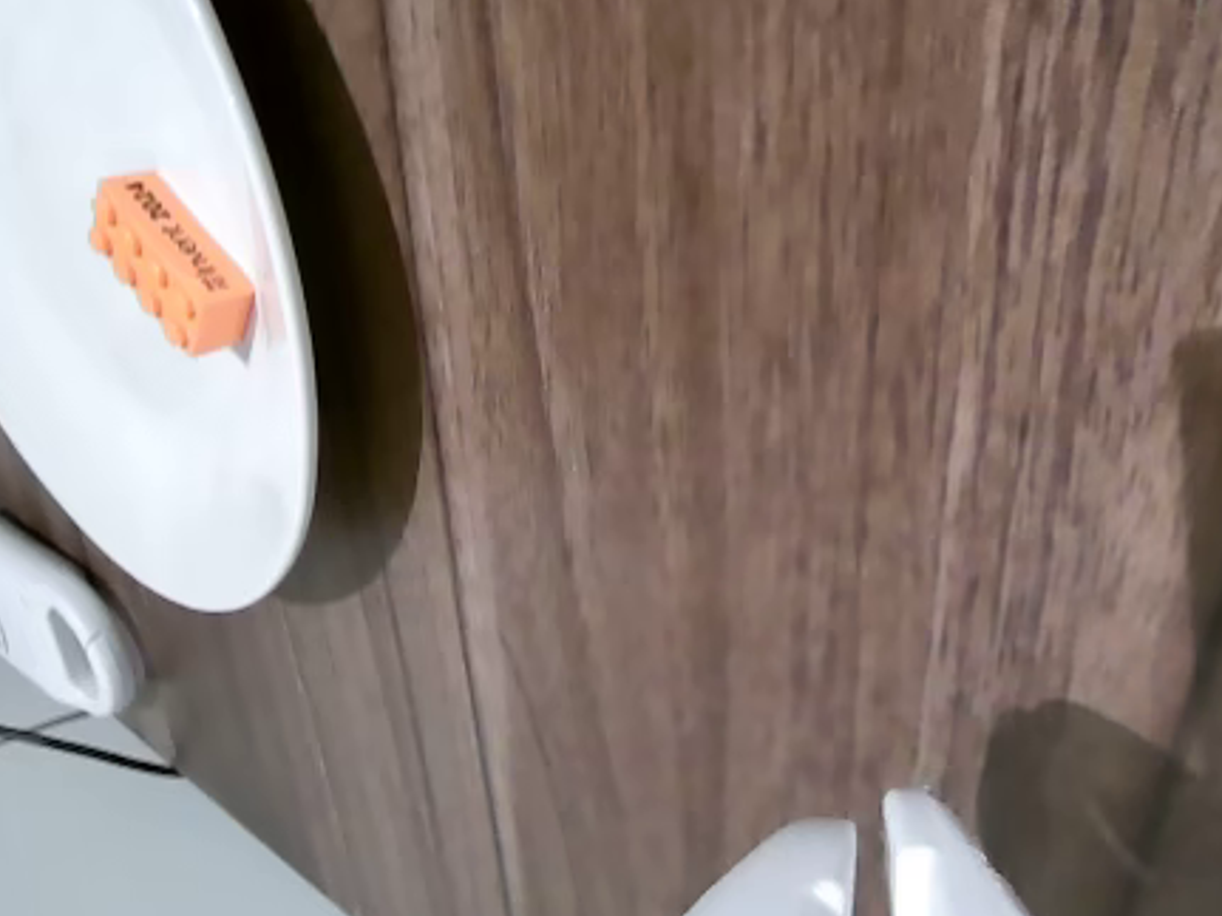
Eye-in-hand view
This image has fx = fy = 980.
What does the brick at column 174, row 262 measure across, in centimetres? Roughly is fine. Best guess: 2 cm.
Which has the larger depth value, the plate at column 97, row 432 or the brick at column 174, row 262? The plate, by depth.
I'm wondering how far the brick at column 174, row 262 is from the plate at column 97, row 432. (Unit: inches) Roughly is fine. roughly 4 in
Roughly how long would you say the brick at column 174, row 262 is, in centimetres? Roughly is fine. 4 cm or so.
